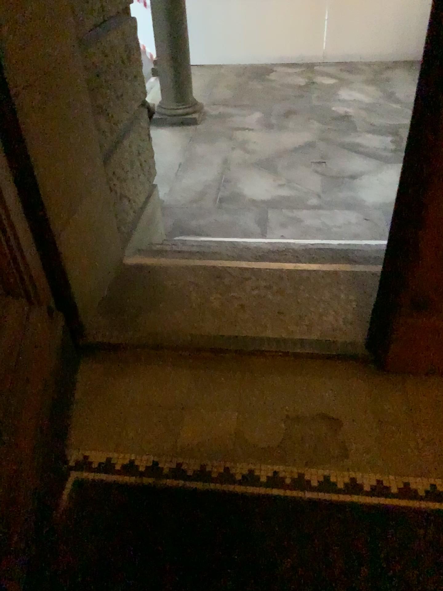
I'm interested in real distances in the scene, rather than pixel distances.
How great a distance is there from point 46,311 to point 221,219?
9.47 feet

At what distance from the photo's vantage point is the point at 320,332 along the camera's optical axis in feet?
6.62

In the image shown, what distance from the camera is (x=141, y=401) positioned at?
1.82 m

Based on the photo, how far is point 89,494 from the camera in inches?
60.2

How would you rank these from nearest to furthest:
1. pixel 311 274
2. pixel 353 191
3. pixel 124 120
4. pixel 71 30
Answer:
pixel 71 30 < pixel 311 274 < pixel 124 120 < pixel 353 191

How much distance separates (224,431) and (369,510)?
1.72 ft

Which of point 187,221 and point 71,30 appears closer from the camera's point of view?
point 71,30

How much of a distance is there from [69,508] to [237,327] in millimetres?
928

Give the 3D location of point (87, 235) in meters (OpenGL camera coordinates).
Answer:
(-0.57, 0.23, -2.10)

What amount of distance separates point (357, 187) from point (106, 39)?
3.04 m

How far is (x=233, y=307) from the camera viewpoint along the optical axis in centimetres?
219

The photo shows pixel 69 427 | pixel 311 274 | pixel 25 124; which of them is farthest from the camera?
pixel 311 274

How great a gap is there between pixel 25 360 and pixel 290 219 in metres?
3.29

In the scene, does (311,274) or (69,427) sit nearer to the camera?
(69,427)

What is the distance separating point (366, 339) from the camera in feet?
6.27

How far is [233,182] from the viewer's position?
16.3 feet

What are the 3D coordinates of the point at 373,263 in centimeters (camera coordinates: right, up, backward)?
(84, 14, -267)

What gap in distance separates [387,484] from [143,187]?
2.20 meters

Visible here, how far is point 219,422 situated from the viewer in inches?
68.2

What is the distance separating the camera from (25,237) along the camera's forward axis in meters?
1.46

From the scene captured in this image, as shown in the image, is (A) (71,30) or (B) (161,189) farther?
(B) (161,189)

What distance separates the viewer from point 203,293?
2.29 m

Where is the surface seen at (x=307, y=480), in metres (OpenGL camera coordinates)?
(0.27, -0.60, -1.54)
